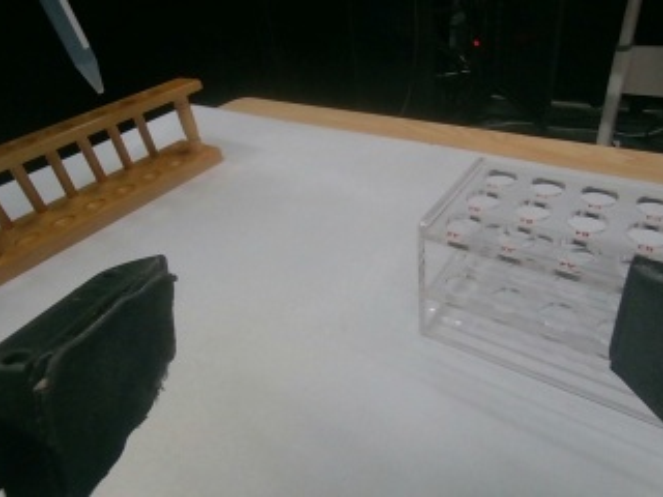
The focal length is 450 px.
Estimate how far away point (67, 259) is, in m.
0.360
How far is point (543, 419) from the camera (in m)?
0.202
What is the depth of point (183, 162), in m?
0.455
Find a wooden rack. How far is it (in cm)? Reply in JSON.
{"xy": [3, 251], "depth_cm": 35.5}
